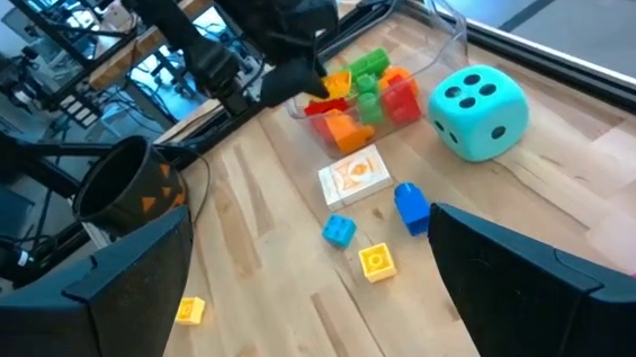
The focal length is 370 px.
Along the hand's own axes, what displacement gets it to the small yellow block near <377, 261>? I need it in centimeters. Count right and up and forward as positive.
9.5, -19.6, 25.4

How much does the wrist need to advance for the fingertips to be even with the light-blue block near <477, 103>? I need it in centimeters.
29.6

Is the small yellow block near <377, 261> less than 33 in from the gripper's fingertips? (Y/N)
Y

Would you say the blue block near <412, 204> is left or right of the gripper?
right

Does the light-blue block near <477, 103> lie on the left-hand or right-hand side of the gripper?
right

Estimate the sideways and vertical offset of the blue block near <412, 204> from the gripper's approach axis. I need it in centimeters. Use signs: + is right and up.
13.5, -13.5

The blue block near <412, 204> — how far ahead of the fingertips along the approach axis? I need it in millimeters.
277

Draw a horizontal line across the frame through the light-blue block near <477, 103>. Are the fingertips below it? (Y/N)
Y

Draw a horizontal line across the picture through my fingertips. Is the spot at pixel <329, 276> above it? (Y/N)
N

